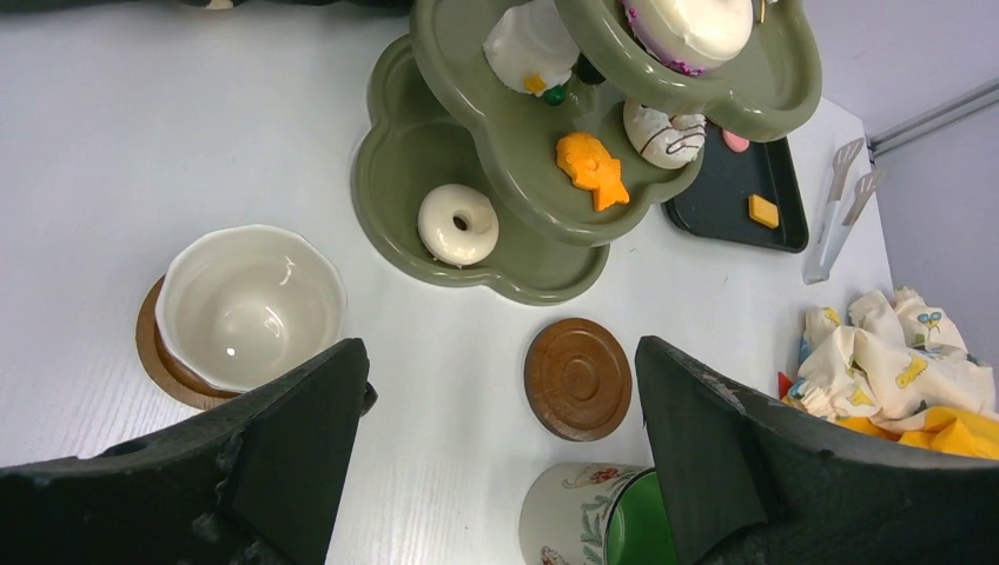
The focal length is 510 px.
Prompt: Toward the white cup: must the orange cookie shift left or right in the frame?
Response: Left.

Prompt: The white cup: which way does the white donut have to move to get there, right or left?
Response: Left.

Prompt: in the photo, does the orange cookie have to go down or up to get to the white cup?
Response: Down.

